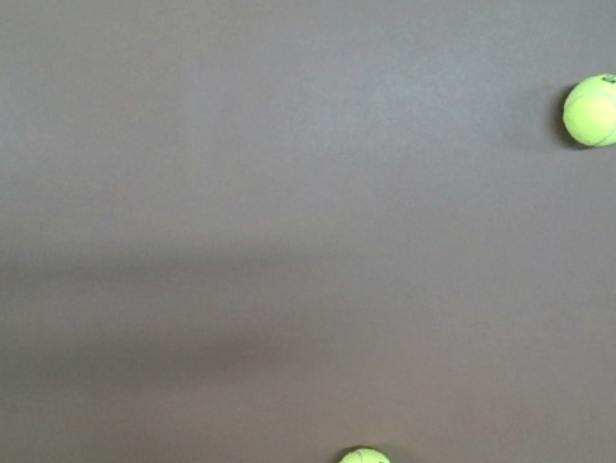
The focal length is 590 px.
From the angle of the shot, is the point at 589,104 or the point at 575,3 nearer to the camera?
the point at 589,104

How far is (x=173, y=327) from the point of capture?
650mm

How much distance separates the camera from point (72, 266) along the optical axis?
0.65 meters

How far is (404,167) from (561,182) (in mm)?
165

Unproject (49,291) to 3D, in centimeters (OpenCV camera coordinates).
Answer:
(-28.5, 6.6, 64.9)

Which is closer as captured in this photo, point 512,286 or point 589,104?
point 589,104

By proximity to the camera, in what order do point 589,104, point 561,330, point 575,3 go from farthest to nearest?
point 561,330 > point 575,3 > point 589,104

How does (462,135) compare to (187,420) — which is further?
(187,420)

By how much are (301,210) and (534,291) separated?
0.871ft

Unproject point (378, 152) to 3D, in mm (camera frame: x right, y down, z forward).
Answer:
(73, -81, 622)

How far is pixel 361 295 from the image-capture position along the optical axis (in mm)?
640

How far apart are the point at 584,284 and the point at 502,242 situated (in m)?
0.10

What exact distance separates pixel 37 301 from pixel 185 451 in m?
0.24

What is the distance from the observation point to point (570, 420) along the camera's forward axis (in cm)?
65.1

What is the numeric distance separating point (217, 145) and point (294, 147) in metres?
0.08

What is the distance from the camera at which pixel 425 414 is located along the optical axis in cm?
65.5

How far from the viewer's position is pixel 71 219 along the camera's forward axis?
63.8 cm

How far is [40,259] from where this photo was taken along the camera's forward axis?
0.65m

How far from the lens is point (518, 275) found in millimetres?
633

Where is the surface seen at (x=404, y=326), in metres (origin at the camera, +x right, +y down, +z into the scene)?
(0.106, 0.105, 0.643)

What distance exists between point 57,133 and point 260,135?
0.699 feet

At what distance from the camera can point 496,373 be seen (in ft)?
2.12

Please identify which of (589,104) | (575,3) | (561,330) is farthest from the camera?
(561,330)
